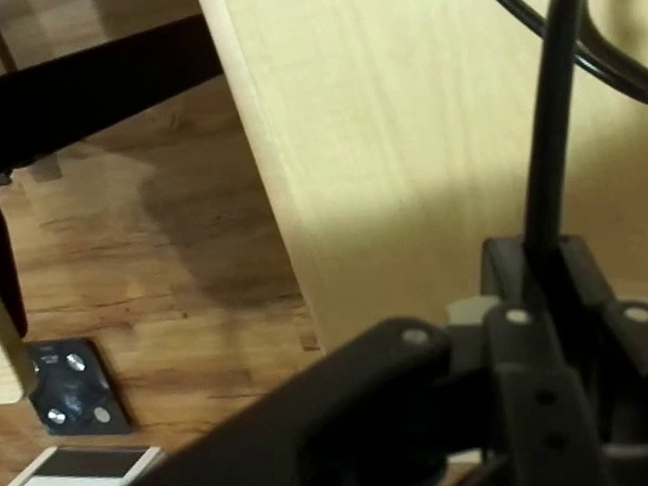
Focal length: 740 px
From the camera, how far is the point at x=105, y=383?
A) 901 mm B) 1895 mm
B
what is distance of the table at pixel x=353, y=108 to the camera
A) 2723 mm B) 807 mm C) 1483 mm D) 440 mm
D
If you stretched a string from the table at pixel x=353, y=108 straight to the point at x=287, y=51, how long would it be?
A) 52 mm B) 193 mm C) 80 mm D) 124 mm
A
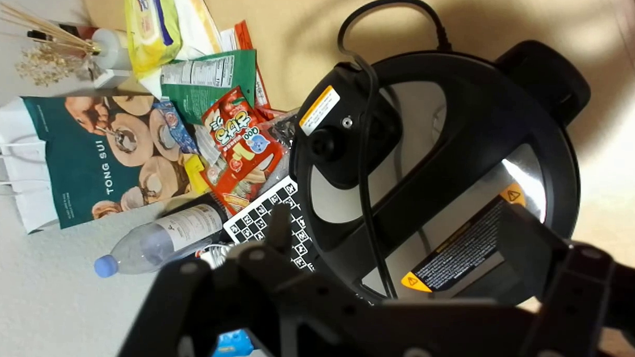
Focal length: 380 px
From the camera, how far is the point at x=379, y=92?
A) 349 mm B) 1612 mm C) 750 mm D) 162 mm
A
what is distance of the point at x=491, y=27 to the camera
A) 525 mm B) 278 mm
A
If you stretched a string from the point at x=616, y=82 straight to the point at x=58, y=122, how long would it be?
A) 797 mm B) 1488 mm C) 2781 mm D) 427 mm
A
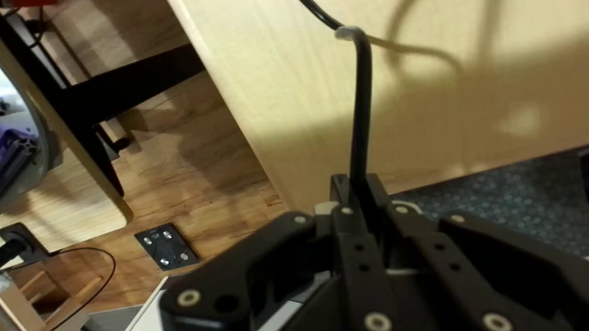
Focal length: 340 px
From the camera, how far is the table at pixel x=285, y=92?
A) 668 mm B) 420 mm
B
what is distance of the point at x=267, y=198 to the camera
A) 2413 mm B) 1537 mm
B
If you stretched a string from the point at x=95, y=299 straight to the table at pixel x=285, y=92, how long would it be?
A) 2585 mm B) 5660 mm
A
